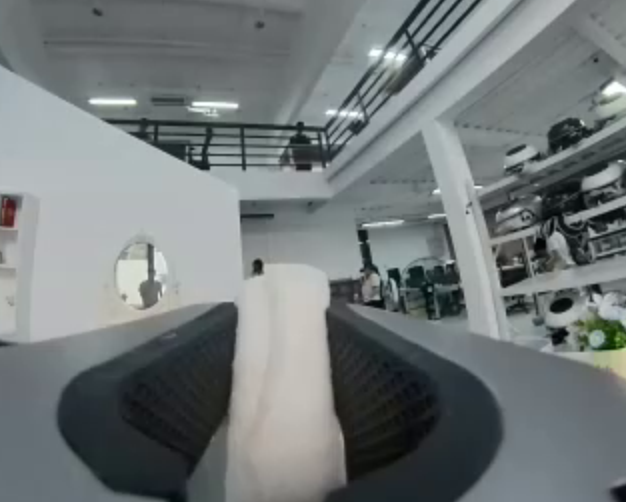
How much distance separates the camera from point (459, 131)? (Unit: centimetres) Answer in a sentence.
The range from the camera to point (459, 131) is 349.0cm.
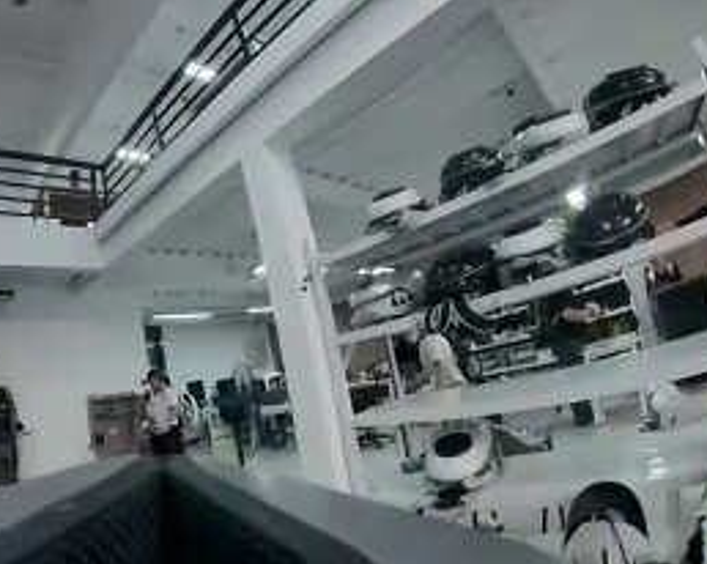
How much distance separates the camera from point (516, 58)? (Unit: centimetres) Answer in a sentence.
The range from the camera to point (516, 58) is 276.4cm.
